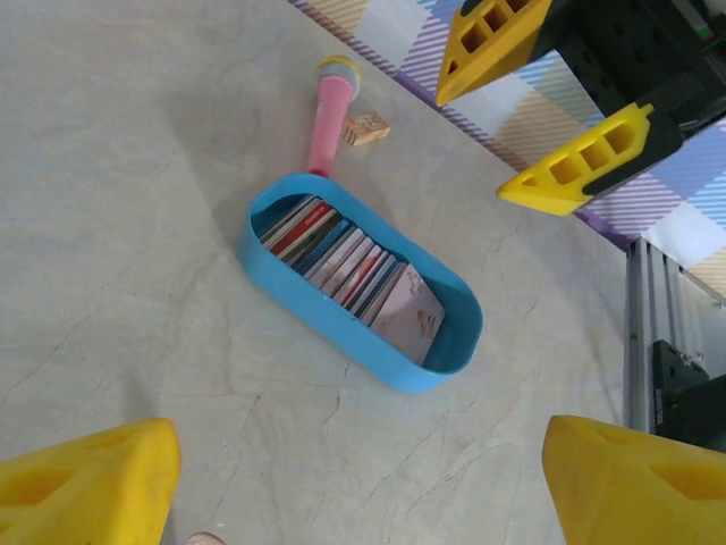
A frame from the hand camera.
Q: Find the depth of the small tan block @ (365,130).
A: 19.1 inches
Q: Work out how far the cards @ (340,261) is from the camera's viewpoint.
A: 13.3 inches
Q: Estimate the camera's range to the tray @ (340,324).
A: 11.7 inches
Q: The spot at (100,476) — depth?
A: 2.6 inches
Q: closest to cam between the spot at (20,35) and the spot at (408,48)?
A: the spot at (20,35)
Q: closer one? the spot at (537,102) / the spot at (66,42)
A: the spot at (66,42)
Q: Can you tell how far the spot at (357,394) is from the camera?
A: 12.2 inches
